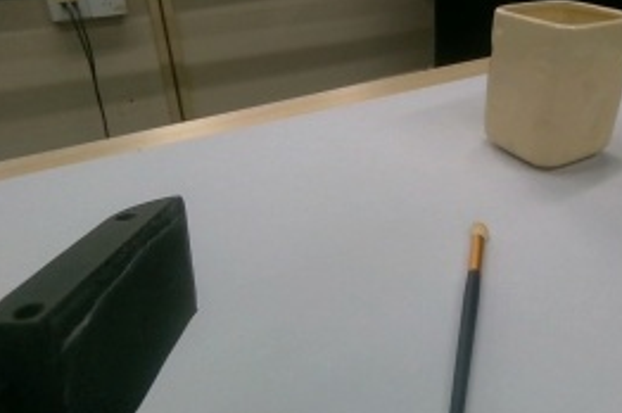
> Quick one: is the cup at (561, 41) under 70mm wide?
no
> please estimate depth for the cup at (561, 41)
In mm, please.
345mm
